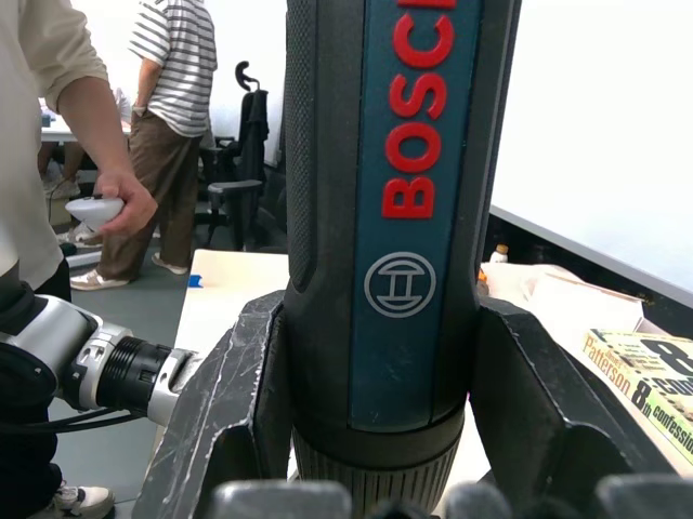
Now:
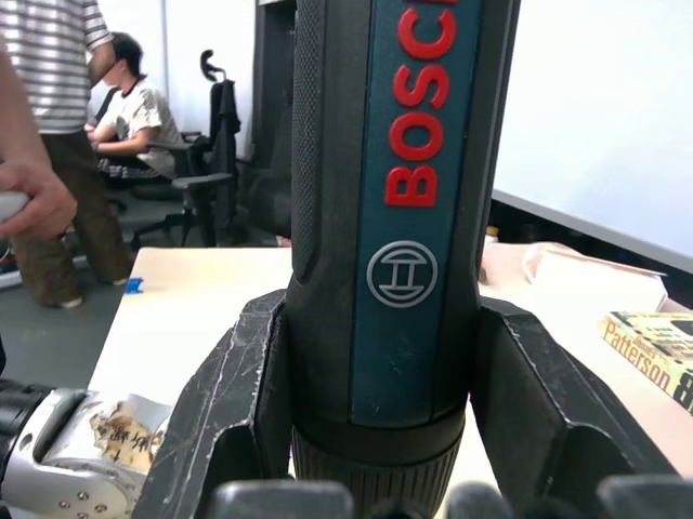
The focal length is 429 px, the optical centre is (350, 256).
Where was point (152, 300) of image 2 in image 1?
[208, 294]
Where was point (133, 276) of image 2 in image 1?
[193, 273]
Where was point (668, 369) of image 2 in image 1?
[629, 377]
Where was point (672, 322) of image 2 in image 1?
[642, 341]
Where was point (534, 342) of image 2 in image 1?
on the gripper
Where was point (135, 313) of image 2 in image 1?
[198, 304]
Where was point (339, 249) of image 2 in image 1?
moved
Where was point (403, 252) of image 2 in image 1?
moved
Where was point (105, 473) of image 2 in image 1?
hidden
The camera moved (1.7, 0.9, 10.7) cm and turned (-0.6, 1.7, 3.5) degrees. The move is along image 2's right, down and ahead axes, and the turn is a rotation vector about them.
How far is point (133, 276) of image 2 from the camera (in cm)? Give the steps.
Same point in image 1: (193, 273)
Lens distortion: small
With the camera's turn undone = (193, 273) rotated by (0.6, -1.7, -3.5) degrees = (180, 279)
Parallax in x = 180 - 133 = 47 px
Pixels from centre = 180 - 350 = -170 px
Depth = (focal length · move right - pixels from centre · move ahead) / parallax = (429 · 1.7 - (-170) · 10.7) / 47 = (729.3 - (-1819)) / 47 = 2548.3 / 47 = 54.2 cm
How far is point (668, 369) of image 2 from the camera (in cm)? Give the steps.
Same point in image 1: (629, 377)
Lens distortion: small
With the camera's turn undone = (629, 377) rotated by (0.6, -1.7, -3.5) degrees = (617, 353)
Parallax in x = 617 - 668 = -51 px
Pixels from centre = 617 - 350 = 267 px
Depth = (focal length · move right - pixels from centre · move ahead) / parallax = (429 · 1.7 - 267 · 10.7) / (-51) = (729.3 - 2856.9) / (-51) = -2127.6 / (-51) = 41.7 cm
